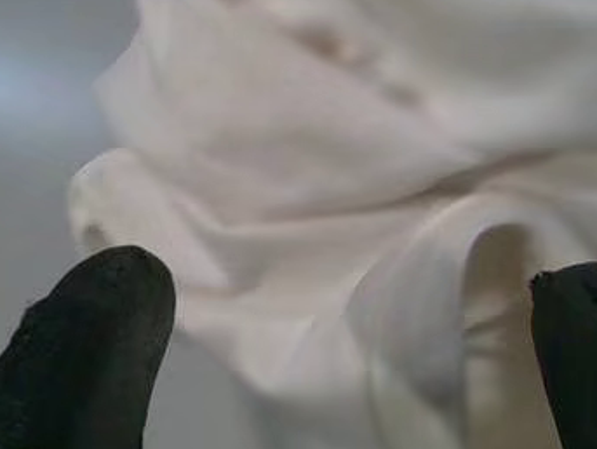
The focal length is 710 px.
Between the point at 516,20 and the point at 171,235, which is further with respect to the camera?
the point at 171,235

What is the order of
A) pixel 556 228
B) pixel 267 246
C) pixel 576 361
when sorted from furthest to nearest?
pixel 267 246, pixel 556 228, pixel 576 361

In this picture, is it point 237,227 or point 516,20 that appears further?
point 237,227

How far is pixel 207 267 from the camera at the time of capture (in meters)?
0.163

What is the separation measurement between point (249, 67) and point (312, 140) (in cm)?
2.2

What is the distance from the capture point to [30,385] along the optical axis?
65 mm

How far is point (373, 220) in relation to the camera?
14.3 centimetres

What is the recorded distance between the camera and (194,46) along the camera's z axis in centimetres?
15.8

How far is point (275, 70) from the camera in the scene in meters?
0.141

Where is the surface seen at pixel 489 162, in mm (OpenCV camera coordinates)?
(32, -10, 121)

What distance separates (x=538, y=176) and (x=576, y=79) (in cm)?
2.3

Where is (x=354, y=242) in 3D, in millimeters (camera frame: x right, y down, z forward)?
(12, 4, 148)

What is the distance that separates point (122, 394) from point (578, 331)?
5.5cm

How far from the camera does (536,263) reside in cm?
12.2

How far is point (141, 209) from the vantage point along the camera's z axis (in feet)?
0.541

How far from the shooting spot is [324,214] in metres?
0.148

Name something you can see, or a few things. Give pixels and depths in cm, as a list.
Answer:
- white cloth [458,162]: 12.2 cm
